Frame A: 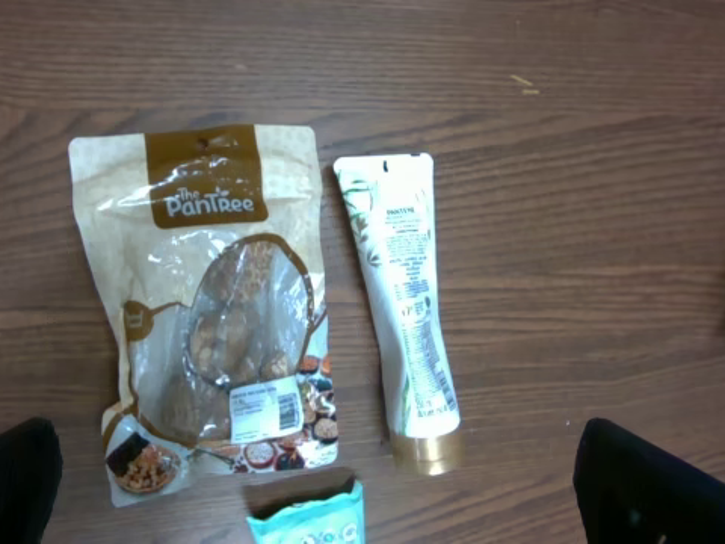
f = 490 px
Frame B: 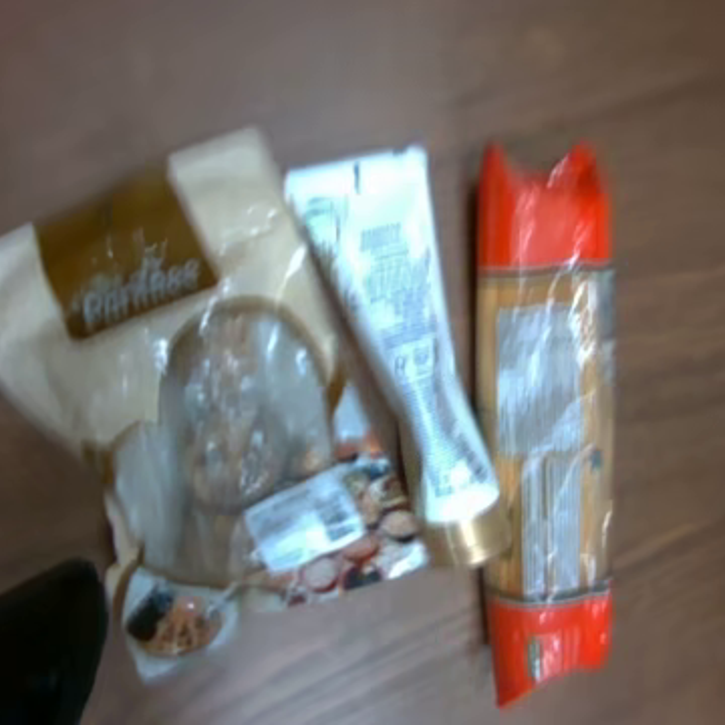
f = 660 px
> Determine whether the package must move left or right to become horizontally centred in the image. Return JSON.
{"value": "left"}
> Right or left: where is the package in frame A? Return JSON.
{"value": "left"}
